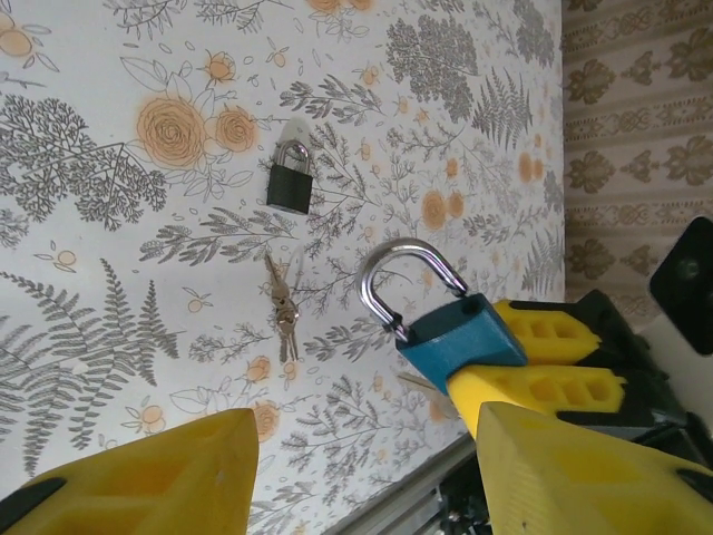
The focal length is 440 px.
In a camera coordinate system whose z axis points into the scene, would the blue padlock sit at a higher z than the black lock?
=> No.
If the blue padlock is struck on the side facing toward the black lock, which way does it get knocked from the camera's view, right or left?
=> Right.
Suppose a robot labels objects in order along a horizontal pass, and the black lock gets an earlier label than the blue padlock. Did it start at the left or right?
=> Left.
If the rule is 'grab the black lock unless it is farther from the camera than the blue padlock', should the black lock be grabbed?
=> No.
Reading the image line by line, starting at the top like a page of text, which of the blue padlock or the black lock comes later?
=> The blue padlock.
